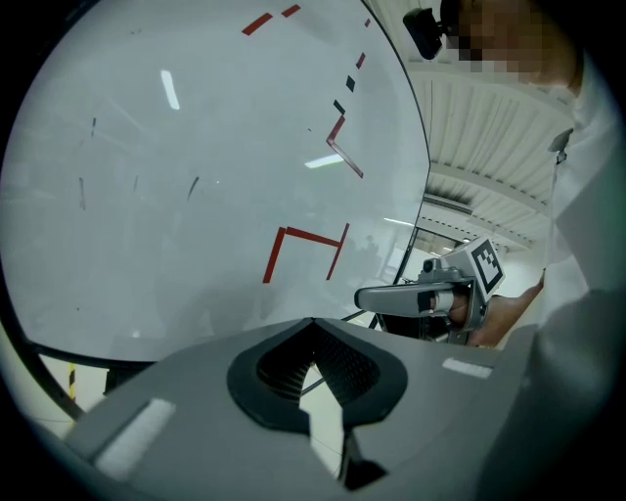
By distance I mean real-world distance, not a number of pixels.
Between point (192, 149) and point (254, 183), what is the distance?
0.071m

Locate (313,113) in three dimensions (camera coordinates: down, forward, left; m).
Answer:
(-0.182, 0.157, -0.001)

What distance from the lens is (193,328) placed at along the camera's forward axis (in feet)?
0.460

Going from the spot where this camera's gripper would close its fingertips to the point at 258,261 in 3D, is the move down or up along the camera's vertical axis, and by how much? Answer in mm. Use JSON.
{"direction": "up", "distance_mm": 36}

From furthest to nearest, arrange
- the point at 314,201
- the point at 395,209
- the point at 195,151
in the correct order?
the point at 395,209
the point at 314,201
the point at 195,151

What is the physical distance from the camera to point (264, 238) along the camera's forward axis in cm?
17.7

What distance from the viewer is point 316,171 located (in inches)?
7.67

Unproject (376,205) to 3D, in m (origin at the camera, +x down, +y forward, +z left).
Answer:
(-0.106, 0.344, -0.157)

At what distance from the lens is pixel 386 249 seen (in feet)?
1.649

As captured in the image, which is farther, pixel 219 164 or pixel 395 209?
pixel 395 209

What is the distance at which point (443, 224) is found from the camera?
366.7 cm

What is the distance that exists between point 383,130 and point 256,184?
0.333m

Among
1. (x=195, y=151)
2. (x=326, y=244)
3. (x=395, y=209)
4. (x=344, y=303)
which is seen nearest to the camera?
(x=195, y=151)

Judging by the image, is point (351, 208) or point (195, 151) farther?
point (351, 208)

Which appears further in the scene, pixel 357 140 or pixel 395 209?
pixel 395 209

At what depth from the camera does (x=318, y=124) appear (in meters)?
0.168

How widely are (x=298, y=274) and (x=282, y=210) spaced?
0.355 ft

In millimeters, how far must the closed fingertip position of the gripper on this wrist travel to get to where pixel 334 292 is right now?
234

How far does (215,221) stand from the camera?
0.132m

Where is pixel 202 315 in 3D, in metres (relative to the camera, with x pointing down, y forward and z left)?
(0.082, 0.147, 0.134)

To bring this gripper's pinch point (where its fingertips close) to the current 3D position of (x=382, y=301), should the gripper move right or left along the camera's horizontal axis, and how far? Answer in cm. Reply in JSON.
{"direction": "right", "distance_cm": 6.5}

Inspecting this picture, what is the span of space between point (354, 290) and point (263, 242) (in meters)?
0.329

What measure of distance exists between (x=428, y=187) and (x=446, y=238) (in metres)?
2.124

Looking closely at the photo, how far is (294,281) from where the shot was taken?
0.776 feet

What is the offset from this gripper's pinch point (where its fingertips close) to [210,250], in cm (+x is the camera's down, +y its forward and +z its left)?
(-5.2, 2.7, 11.5)

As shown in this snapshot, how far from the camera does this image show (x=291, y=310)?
255 millimetres

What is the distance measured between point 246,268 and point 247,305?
0.191 ft
